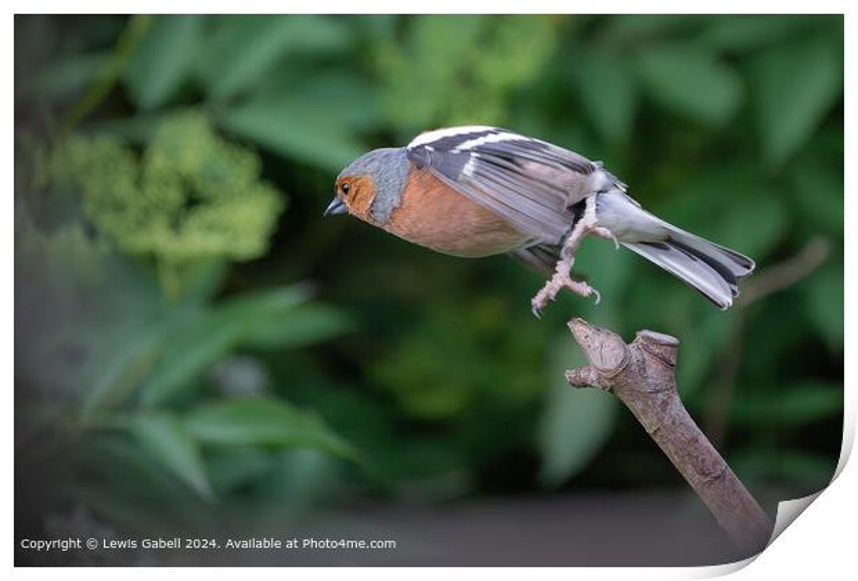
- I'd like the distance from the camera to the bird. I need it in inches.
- Roughly 23.4in from the viewpoint.
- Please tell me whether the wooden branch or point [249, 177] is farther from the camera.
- I'd go with point [249, 177].
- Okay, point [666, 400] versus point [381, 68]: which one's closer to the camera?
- That would be point [666, 400].
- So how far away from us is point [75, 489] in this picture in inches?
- Close to 33.8in.
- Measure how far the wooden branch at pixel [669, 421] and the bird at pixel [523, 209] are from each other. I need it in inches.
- Straight line: 3.2in.
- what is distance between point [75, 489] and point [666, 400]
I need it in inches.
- 14.9in
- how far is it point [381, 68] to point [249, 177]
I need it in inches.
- 3.3in or so.
